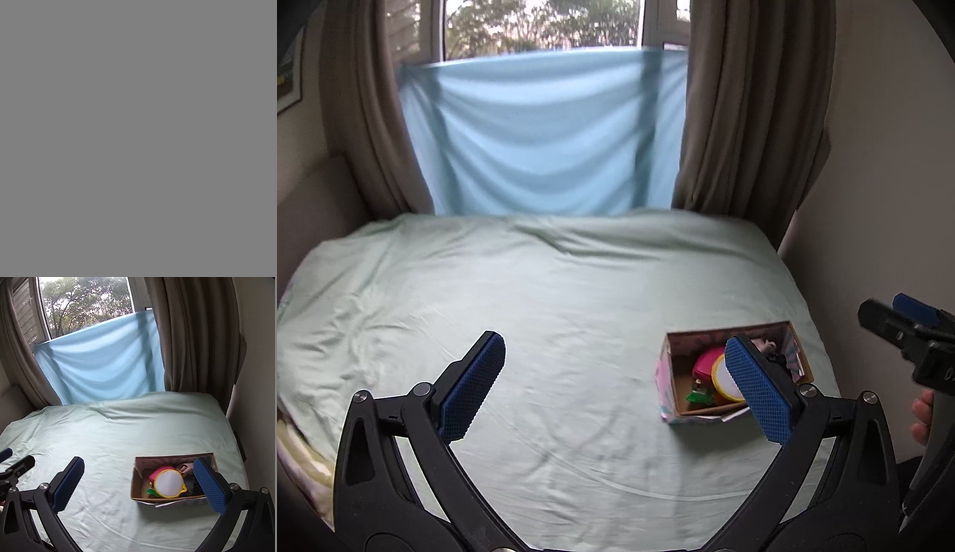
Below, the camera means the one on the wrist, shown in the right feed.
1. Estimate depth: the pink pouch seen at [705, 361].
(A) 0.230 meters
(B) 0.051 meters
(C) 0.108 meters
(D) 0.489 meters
(D) 0.489 meters
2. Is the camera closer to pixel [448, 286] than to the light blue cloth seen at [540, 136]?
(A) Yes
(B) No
(A) Yes
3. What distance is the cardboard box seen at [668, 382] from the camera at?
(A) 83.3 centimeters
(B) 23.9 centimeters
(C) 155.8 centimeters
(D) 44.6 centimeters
(D) 44.6 centimeters
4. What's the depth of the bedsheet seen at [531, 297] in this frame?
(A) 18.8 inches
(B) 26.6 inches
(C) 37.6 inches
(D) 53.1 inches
(B) 26.6 inches
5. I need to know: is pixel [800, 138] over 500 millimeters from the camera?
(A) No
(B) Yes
(B) Yes
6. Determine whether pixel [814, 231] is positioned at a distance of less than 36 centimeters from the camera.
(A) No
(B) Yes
(A) No
